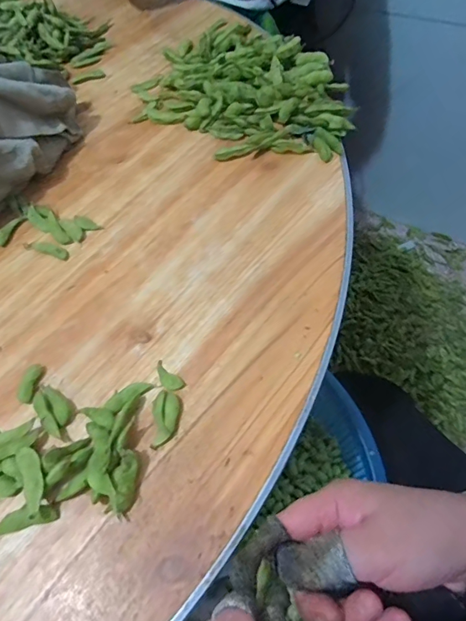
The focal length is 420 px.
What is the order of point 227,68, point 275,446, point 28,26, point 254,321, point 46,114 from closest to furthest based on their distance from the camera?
point 275,446
point 254,321
point 46,114
point 227,68
point 28,26

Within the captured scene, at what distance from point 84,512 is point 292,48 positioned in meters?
0.564

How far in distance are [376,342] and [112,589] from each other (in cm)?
89.3

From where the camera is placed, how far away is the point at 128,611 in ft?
0.864

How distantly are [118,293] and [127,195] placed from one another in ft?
0.426

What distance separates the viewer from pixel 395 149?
1314mm

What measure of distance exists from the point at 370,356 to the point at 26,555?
0.893m

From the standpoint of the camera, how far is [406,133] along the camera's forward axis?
124.0 cm

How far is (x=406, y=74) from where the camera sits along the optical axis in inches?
41.85

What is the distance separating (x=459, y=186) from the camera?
130.5 centimetres

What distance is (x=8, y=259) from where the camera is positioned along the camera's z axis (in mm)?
420

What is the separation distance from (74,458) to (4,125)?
1.112 ft

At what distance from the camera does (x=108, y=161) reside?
19.21 inches

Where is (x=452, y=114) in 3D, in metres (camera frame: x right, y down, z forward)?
(0.579, -0.516, 1.094)

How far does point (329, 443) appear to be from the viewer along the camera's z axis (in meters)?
0.492

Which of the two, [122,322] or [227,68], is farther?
[227,68]

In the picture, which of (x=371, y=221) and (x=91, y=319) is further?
(x=371, y=221)

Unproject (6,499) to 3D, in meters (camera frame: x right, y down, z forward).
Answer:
(-0.165, 0.138, 0.304)

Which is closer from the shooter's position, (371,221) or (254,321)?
(254,321)

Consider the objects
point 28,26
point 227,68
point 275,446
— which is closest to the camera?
point 275,446

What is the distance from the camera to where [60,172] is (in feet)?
1.581

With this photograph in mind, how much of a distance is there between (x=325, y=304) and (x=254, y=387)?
0.099 meters

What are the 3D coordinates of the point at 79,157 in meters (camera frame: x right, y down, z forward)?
(-0.183, -0.182, 0.495)
